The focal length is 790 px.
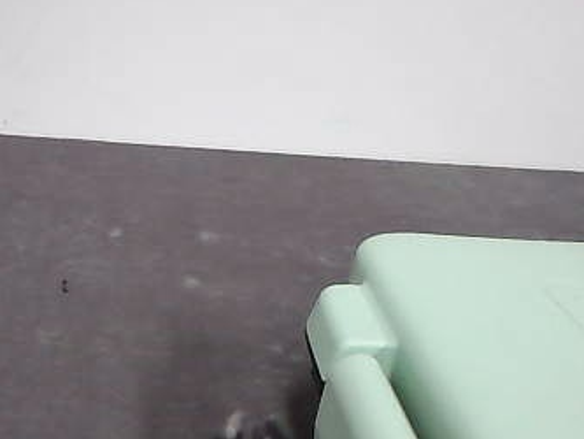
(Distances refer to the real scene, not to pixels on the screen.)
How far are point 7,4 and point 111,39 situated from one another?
8.7cm

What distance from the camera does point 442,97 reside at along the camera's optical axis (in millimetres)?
770

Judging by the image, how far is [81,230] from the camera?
53.7cm

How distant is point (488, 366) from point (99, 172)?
1.461 ft

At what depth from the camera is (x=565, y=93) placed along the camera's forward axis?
2.596 ft

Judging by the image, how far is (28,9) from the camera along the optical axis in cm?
66.5

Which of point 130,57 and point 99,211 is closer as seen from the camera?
point 99,211

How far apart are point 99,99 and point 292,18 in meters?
0.185

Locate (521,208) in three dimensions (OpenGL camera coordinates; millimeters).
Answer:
(197, 9, -699)

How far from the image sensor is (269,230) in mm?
581

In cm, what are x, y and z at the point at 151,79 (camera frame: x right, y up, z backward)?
(-12.5, 12.4, -70.9)

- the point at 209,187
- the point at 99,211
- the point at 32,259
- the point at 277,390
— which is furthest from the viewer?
the point at 209,187

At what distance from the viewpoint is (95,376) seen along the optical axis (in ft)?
1.261

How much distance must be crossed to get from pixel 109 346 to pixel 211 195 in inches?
9.34

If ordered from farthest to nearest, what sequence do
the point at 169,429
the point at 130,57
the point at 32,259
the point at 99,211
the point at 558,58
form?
the point at 558,58 → the point at 130,57 → the point at 99,211 → the point at 32,259 → the point at 169,429

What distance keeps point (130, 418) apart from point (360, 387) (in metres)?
0.131

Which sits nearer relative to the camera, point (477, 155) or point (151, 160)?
point (151, 160)

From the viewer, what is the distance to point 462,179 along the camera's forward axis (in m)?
0.751

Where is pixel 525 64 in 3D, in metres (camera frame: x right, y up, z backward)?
(0.218, 0.145, -0.770)

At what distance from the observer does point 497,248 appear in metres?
0.371

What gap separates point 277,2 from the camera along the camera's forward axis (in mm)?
703

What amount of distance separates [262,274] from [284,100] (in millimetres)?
269

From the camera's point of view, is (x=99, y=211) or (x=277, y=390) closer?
(x=277, y=390)
